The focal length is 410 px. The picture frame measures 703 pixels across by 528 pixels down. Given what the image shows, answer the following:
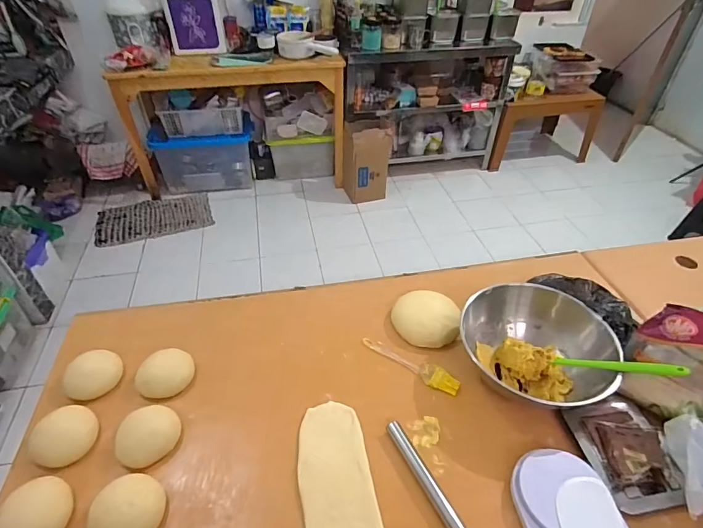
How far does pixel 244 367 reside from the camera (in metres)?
0.81

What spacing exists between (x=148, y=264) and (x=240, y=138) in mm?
931

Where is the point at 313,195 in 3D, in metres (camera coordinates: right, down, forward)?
(-0.236, -0.427, 2.557)

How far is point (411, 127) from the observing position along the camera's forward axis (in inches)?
109.05

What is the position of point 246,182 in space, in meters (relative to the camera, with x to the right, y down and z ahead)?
(-0.666, -0.517, 2.622)

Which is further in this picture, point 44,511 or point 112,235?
point 112,235

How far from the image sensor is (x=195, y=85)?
6.780 ft

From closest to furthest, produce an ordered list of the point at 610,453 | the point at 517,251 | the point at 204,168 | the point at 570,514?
the point at 570,514 → the point at 610,453 → the point at 517,251 → the point at 204,168

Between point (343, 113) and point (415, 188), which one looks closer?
point (343, 113)

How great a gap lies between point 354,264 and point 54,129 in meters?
1.80

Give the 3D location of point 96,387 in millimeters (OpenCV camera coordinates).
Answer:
(-462, 223, 746)

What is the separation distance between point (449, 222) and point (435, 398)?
1.71 meters

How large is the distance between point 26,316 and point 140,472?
1.39 meters

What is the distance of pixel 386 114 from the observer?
2425 mm

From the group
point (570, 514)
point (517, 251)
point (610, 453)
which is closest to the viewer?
point (570, 514)

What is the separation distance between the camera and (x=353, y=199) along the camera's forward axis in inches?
96.80

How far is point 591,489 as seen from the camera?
0.59 m

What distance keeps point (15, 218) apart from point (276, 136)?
4.510 feet

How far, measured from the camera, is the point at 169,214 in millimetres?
2376

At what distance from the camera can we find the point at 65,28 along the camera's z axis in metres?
2.17

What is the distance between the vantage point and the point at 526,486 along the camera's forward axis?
1.956 feet

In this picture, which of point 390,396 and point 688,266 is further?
point 688,266

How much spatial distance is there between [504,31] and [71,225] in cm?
274.3
